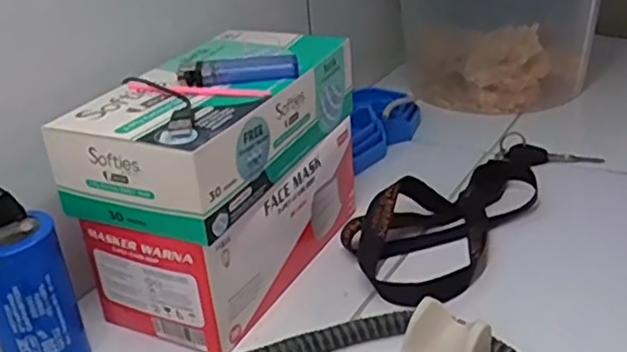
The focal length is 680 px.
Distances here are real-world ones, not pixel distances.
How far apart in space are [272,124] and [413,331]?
154 millimetres

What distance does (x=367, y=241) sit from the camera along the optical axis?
0.504 m

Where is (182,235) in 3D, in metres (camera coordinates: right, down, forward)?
(-0.075, 0.034, 0.393)

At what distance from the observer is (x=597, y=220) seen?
1.783 feet

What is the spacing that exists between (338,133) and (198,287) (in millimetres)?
180

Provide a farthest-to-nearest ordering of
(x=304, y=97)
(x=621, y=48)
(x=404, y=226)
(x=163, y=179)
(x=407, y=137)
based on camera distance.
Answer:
1. (x=621, y=48)
2. (x=407, y=137)
3. (x=404, y=226)
4. (x=304, y=97)
5. (x=163, y=179)

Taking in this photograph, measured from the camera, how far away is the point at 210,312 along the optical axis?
0.417 meters

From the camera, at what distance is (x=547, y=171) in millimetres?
598

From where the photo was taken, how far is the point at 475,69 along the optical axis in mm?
746

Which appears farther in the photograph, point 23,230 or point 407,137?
point 407,137

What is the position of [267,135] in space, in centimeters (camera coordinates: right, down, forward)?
(-2.8, -2.5, 42.5)

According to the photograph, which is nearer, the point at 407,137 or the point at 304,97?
the point at 304,97

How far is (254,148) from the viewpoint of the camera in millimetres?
416

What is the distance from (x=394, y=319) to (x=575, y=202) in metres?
0.222

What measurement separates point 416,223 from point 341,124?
0.101 metres

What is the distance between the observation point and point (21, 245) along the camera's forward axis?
0.390 metres

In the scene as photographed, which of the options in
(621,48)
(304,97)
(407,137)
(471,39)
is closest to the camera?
(304,97)

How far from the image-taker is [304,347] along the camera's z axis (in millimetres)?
422

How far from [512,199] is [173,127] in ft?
1.042

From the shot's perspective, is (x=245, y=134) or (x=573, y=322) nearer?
(x=245, y=134)

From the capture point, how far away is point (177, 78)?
0.460m

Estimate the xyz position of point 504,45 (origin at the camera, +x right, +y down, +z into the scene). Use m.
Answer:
(0.203, -0.138, 0.722)

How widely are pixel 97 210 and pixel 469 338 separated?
23.5 cm
